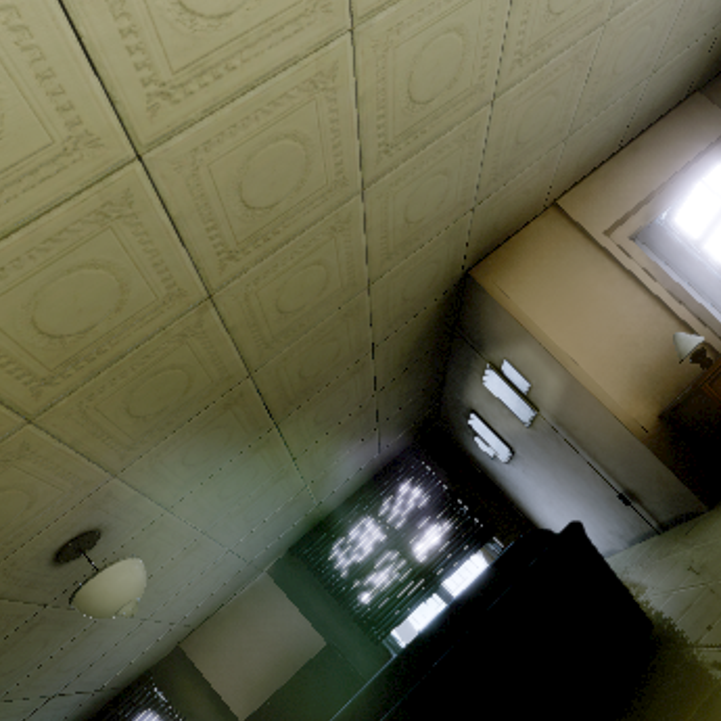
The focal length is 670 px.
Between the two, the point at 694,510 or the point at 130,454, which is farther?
the point at 694,510

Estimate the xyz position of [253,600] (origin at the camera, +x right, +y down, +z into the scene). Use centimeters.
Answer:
(-130, 305, 841)

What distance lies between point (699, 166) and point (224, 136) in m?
5.03

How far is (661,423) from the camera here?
510 cm

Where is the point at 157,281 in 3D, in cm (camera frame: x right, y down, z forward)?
(-87, -33, 321)

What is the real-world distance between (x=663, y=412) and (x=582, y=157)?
229 centimetres

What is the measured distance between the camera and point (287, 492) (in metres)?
6.85

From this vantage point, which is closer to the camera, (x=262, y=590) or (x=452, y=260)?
(x=452, y=260)

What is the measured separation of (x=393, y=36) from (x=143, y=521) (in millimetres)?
3602

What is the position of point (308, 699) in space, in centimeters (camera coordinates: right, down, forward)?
(-59, 396, 757)

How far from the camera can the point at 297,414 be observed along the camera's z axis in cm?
552

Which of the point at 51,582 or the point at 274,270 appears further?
the point at 51,582

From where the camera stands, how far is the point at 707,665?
2404 millimetres

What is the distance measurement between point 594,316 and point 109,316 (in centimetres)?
388

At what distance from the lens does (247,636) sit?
27.0 feet

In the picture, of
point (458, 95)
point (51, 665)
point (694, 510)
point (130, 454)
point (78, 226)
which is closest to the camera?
point (78, 226)

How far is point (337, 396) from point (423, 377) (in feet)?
5.37

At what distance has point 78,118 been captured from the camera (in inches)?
94.2

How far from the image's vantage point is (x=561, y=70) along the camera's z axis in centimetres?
433

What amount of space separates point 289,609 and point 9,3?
751cm

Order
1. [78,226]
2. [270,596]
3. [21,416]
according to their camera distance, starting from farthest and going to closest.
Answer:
[270,596]
[21,416]
[78,226]

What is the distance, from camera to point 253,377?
4.52 m

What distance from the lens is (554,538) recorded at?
3364mm
